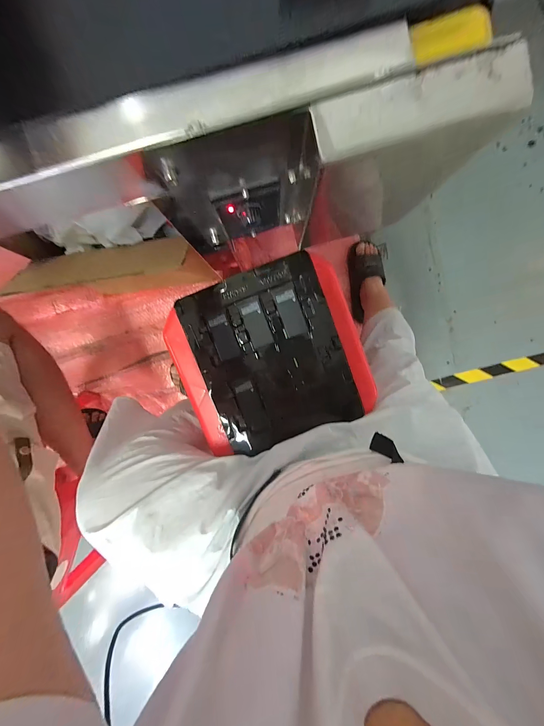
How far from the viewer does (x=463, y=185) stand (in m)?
0.900

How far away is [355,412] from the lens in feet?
1.407

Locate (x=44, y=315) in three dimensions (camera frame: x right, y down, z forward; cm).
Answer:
(-70.2, -14.5, 84.3)

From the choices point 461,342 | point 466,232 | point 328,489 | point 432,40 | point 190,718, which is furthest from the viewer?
point 461,342

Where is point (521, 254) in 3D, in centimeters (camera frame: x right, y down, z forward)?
(76.4, -33.3, 83.8)

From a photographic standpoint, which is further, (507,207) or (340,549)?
(507,207)

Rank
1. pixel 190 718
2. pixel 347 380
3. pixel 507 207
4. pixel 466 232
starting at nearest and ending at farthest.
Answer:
1. pixel 190 718
2. pixel 347 380
3. pixel 507 207
4. pixel 466 232

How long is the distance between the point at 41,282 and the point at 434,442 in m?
0.756

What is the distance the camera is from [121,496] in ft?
1.194

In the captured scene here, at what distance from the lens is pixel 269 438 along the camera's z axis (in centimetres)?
44.0

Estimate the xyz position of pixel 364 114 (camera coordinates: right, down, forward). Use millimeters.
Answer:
(53, -141, 155)

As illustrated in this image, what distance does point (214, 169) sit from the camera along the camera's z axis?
0.202m

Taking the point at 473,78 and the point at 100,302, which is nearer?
the point at 473,78

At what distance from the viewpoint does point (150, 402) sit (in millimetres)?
938

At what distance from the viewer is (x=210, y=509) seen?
1.182 feet

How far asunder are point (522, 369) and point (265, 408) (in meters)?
0.955

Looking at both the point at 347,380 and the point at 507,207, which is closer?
the point at 347,380

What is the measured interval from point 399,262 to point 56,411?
3.486 ft

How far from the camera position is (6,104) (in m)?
0.187

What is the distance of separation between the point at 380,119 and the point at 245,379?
33.6cm

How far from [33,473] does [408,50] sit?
0.639 m

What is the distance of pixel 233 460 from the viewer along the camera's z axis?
0.426 meters

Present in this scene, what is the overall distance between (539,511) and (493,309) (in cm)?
108.0
